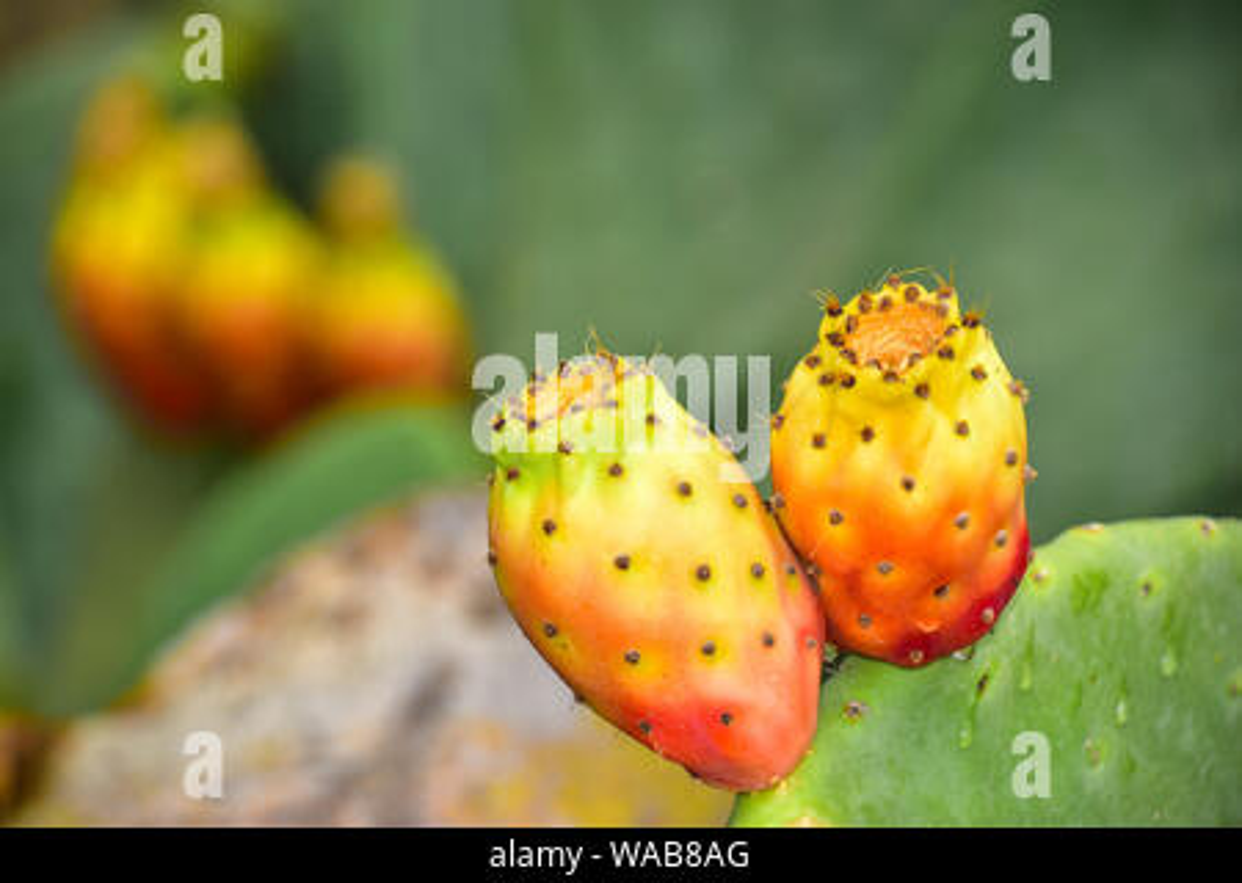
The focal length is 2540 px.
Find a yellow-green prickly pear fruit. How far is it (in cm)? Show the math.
Position in the image: (903, 473)
Endpoints: (890, 280), (917, 663)
Span in the image = √((917 - 890)² + (663 - 280)²) = 384 px
Real span ≈ 6.5 cm
Depth = focal length × real span / span in the image = 2540 × 6.5 / 384 = 43.0 cm
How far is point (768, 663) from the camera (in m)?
0.438
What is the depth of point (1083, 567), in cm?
47.7
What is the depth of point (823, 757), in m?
0.457
